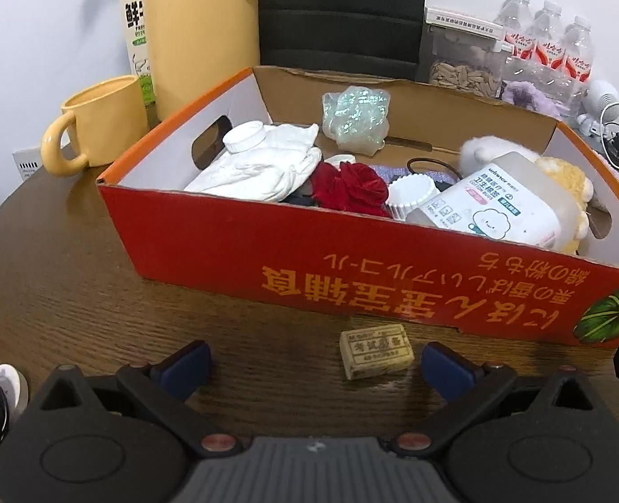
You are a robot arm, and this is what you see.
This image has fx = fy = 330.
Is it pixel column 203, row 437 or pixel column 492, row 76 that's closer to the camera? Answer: pixel column 203, row 437
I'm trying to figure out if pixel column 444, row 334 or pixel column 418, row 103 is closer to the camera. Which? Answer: pixel column 444, row 334
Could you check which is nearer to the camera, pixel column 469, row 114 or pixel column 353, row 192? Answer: pixel column 353, row 192
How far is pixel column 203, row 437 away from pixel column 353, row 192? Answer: 16.0 cm
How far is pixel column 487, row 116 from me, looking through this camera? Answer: 28.2 cm
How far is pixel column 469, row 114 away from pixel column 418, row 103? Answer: 5.4 cm
